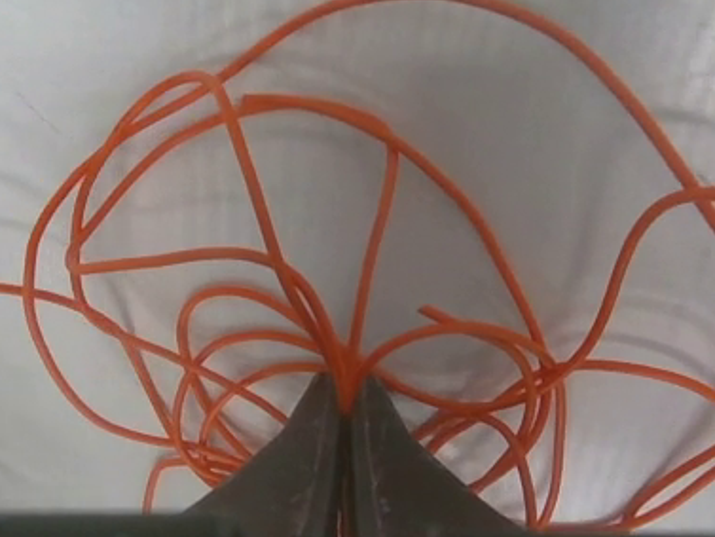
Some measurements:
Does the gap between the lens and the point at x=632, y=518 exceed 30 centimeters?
No

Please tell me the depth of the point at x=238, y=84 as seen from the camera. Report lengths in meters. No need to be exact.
Approximately 0.14 meters

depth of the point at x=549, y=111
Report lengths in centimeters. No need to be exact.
Approximately 13 centimeters

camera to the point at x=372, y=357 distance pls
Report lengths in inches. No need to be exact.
Approximately 6 inches

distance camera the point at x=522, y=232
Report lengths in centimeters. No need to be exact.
Approximately 14 centimeters

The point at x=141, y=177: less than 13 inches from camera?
Yes

